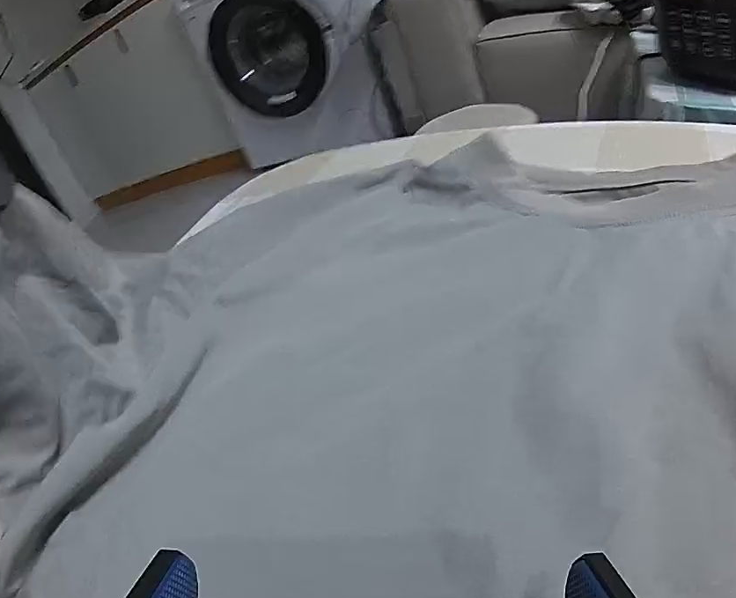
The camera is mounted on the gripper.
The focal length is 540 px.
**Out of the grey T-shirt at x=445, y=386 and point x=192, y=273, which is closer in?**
I'd say the grey T-shirt at x=445, y=386.

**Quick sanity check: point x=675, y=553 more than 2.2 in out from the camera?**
yes

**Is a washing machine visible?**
yes

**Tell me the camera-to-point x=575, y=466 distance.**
5.8 in from the camera.

